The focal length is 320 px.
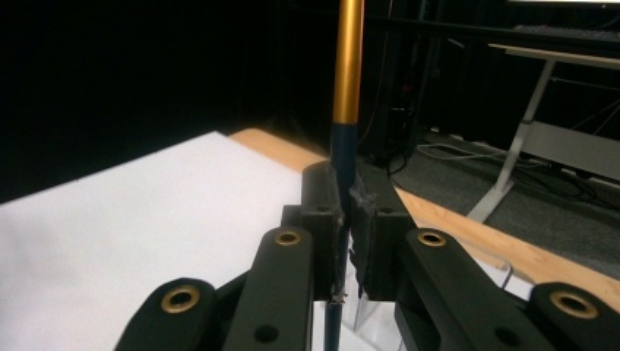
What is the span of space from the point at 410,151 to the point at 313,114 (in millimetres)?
598

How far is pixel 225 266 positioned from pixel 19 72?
2.916ft

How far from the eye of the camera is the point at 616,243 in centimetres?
129.1

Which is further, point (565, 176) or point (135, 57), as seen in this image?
point (565, 176)

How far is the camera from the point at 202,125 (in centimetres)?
136.1

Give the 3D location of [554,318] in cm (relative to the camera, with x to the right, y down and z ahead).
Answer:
(4.0, 2.3, 5.2)

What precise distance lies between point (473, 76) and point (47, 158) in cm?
201.7

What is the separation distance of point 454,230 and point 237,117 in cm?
125.7

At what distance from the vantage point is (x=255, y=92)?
5.100 ft

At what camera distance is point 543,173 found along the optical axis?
171.6cm

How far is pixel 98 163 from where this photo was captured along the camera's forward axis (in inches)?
41.58

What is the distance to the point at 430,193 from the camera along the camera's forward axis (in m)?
1.57

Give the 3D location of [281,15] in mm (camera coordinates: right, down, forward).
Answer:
(-118, -674, 1337)

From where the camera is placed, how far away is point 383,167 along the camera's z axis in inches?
69.13

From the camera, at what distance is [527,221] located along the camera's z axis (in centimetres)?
139.2

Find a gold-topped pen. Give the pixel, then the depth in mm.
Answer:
(348, 66), 77 mm

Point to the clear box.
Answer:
(505, 281)

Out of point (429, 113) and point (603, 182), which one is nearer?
point (603, 182)

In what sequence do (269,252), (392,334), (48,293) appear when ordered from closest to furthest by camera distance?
(269,252), (392,334), (48,293)
